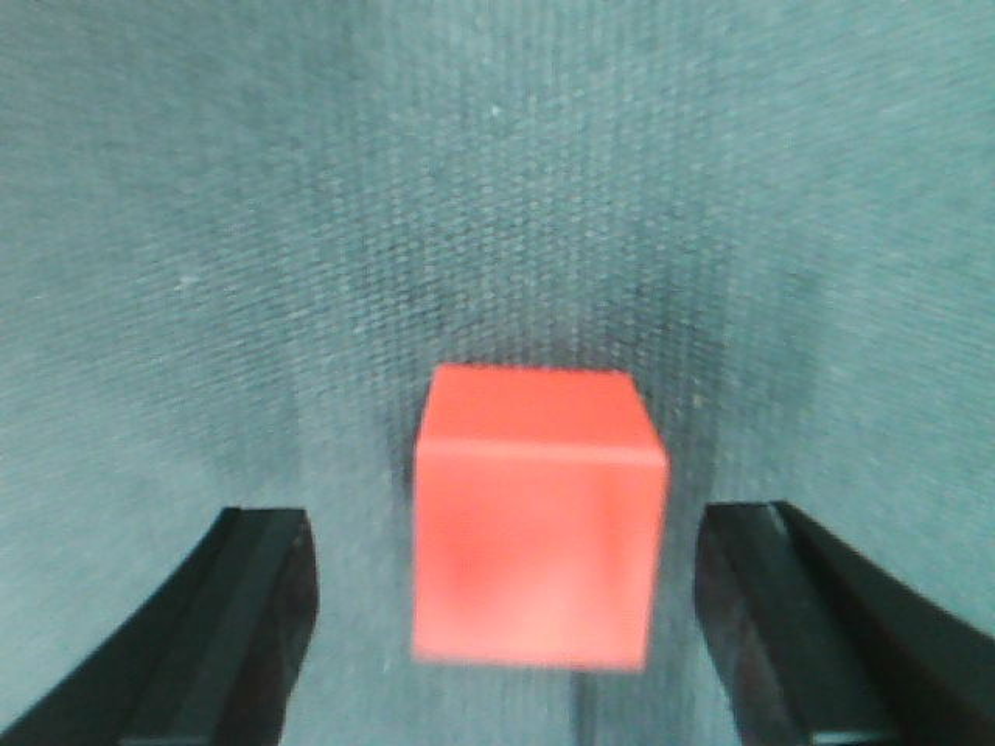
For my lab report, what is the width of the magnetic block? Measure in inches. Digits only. 1.4
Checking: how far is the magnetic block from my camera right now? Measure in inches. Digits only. 4.3
